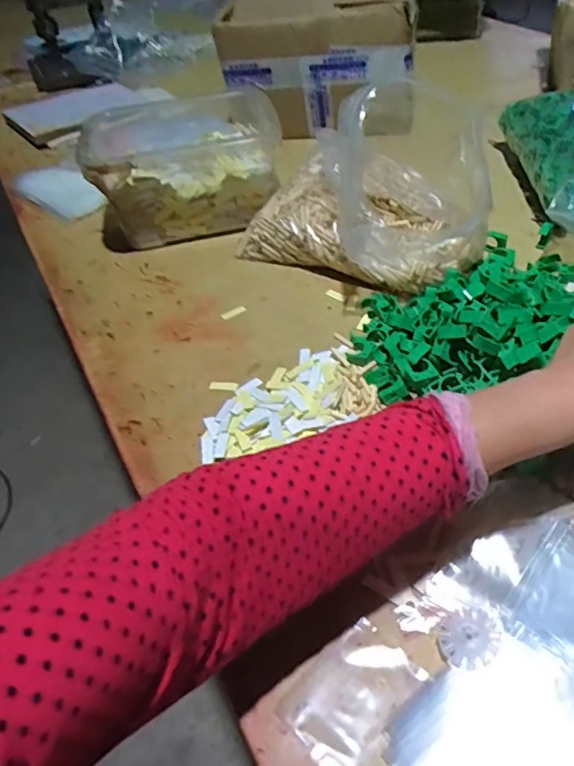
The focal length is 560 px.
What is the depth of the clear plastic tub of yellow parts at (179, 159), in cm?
79.6
